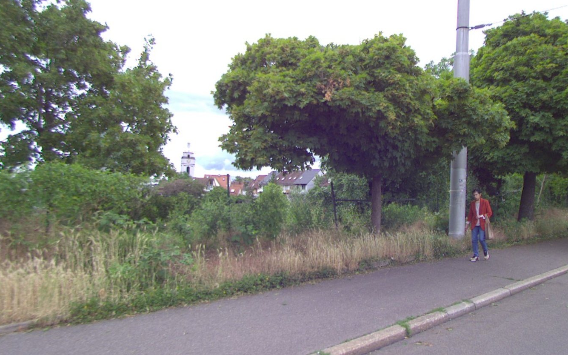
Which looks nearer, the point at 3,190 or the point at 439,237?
the point at 3,190

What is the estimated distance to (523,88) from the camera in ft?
38.1

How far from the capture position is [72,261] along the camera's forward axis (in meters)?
5.43

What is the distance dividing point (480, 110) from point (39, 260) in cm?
746

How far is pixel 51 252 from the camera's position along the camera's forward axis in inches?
216

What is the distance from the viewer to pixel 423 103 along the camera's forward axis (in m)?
6.83

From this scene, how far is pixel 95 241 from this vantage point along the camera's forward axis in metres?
5.79

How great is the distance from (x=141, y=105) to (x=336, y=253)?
26.5 ft

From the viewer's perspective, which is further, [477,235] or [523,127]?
[523,127]

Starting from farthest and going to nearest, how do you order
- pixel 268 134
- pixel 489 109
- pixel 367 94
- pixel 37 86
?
pixel 37 86 → pixel 489 109 → pixel 268 134 → pixel 367 94

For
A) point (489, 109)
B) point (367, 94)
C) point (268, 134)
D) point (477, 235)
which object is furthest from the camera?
point (477, 235)

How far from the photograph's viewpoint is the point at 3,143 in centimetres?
1526

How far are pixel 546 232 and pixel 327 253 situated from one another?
10.3m

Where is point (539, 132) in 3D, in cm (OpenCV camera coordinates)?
(677, -116, 1077)

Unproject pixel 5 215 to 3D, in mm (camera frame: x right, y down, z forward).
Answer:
(-3341, 441, 5323)

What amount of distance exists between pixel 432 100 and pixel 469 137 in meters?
1.21

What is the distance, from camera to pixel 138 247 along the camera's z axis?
237 inches

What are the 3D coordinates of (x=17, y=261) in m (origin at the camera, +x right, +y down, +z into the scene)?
(-3.10, 0.94, 5.14)

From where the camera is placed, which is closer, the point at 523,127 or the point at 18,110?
the point at 523,127

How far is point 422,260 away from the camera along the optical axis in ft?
28.1

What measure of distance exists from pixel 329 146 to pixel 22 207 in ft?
14.6

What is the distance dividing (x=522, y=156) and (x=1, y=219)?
11.9 meters

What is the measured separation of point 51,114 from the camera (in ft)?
49.3
